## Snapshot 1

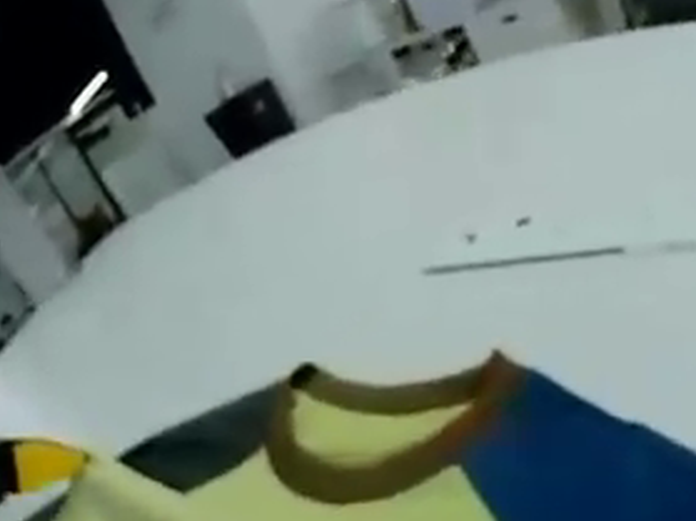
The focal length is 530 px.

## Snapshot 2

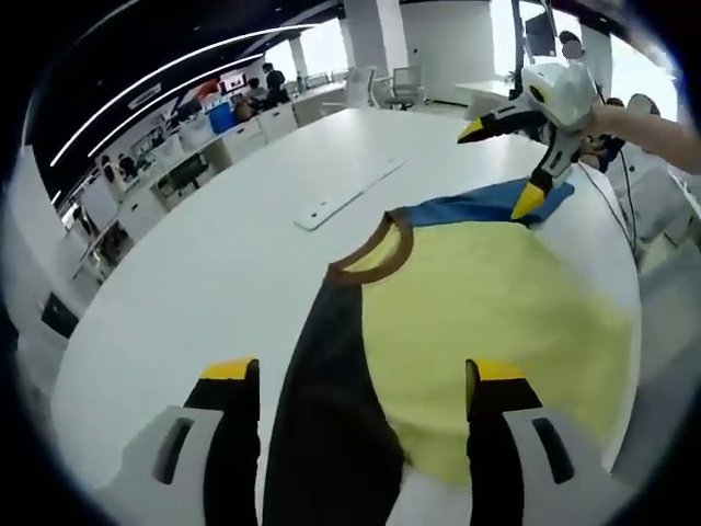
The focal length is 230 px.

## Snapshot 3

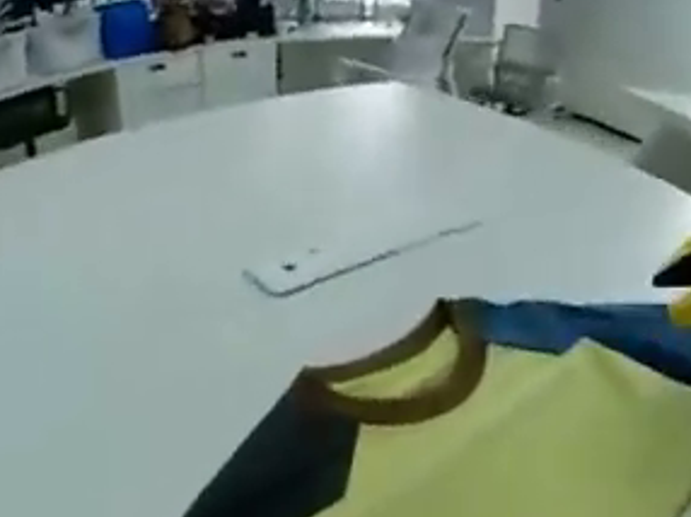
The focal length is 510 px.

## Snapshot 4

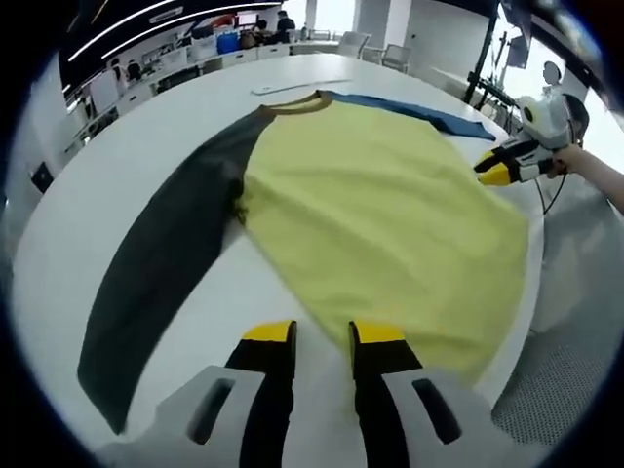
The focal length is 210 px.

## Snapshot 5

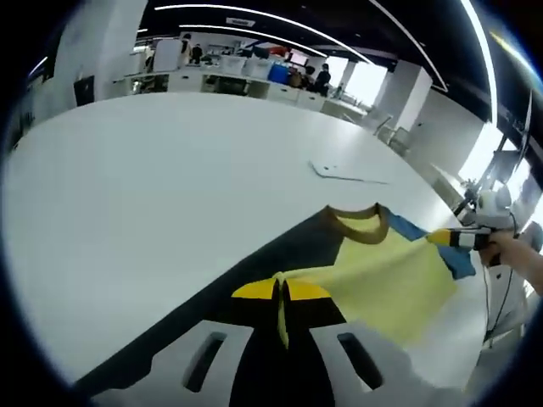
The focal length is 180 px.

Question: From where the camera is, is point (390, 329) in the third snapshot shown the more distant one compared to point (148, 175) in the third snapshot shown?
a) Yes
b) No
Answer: b

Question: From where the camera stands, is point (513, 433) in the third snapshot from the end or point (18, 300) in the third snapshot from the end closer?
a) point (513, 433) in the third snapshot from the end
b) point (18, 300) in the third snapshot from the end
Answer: a

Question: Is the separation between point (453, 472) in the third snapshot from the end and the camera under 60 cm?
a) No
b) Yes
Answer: b

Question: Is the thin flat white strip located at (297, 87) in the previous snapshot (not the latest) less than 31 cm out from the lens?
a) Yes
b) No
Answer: b

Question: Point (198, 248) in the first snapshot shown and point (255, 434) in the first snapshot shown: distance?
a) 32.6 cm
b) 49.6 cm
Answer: b

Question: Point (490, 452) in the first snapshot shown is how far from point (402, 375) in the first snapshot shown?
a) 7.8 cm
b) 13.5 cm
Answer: a

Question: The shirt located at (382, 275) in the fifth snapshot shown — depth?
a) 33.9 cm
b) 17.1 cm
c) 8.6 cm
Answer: b

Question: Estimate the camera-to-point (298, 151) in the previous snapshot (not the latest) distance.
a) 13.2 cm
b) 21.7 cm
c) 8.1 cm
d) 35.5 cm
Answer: b

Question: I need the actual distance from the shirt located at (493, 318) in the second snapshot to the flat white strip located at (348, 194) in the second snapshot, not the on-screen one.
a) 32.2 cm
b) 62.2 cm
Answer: a

